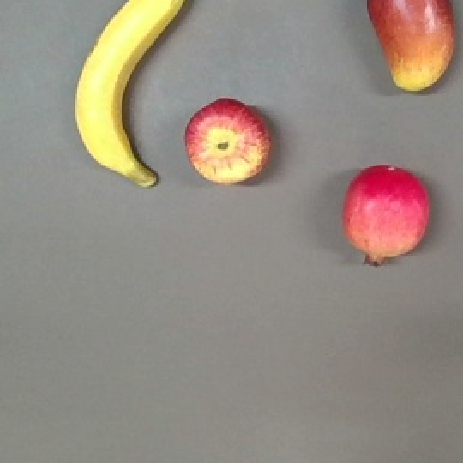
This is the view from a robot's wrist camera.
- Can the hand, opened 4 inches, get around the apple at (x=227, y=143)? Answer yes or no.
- Yes.
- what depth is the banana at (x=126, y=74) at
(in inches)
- 23.2 inches.
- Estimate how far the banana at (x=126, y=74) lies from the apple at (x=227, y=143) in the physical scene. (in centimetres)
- 12.0 centimetres.
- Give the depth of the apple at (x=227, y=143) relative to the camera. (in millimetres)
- 559 millimetres.
